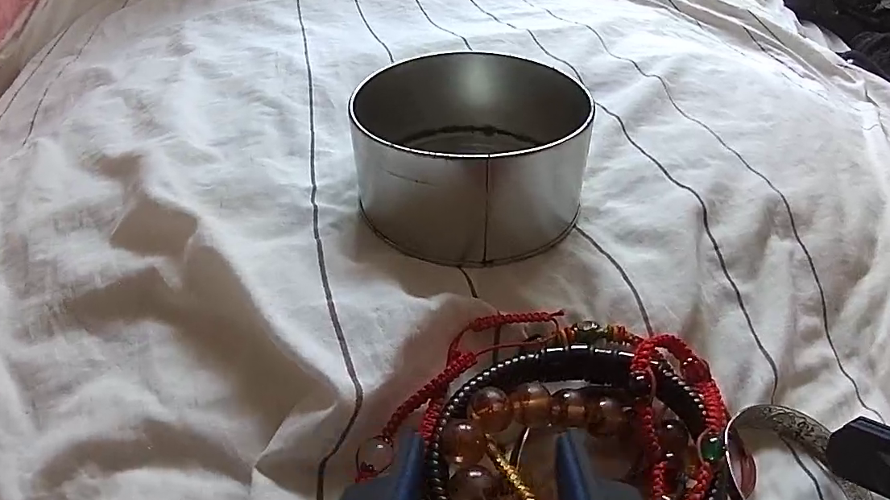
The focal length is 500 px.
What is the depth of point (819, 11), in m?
0.542
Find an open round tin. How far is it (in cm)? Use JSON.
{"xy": [473, 156], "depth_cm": 15.5}
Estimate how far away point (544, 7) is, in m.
0.407
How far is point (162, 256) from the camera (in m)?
0.145
